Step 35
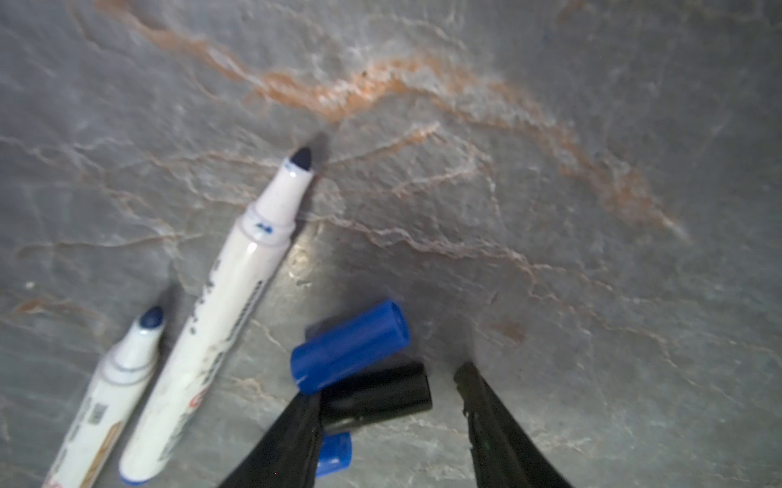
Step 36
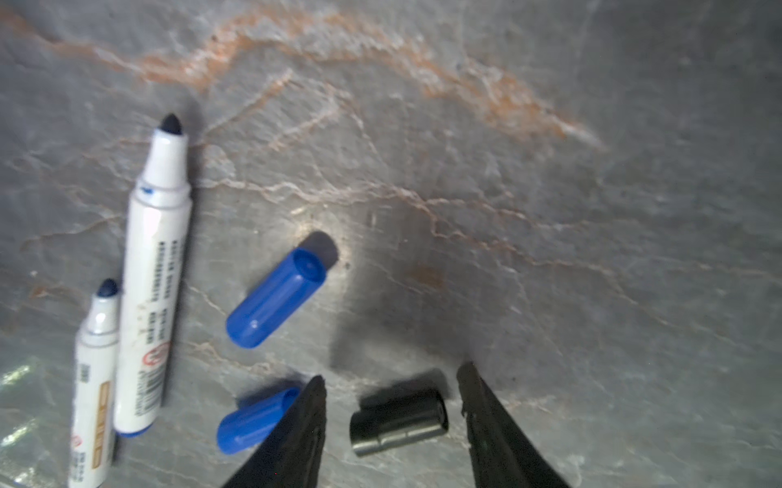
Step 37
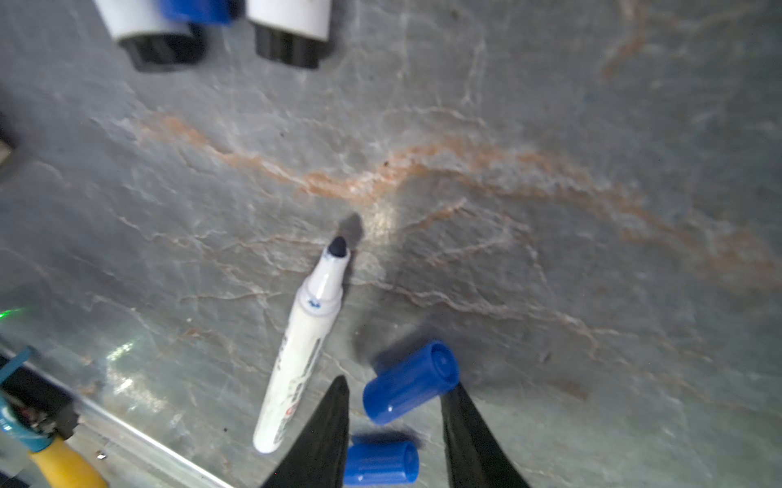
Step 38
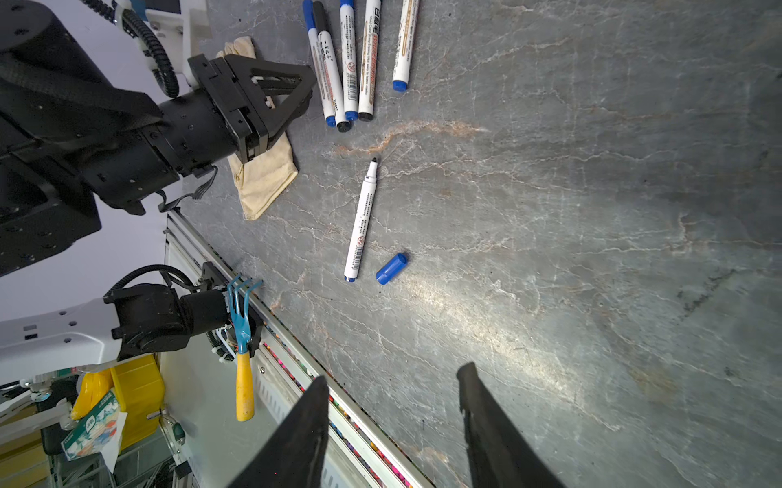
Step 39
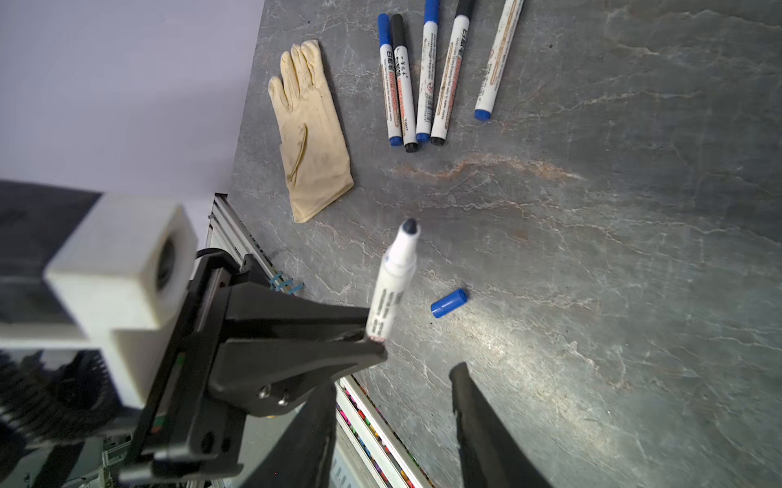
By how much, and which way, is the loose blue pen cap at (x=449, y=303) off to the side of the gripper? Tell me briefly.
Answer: Maybe 2.0 in to the right.
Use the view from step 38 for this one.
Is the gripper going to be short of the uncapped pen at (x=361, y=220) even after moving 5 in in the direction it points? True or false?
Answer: True
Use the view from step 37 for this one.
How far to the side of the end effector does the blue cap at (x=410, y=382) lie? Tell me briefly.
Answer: Estimate: 0.2 in to the right.
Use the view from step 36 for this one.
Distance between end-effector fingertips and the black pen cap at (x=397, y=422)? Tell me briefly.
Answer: 0.5 in from the fingertips.
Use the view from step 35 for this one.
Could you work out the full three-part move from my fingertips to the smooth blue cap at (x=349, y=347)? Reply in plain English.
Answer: To get to the smooth blue cap at (x=349, y=347): 0.5 in to the left, 1.0 in up and 0.2 in back.
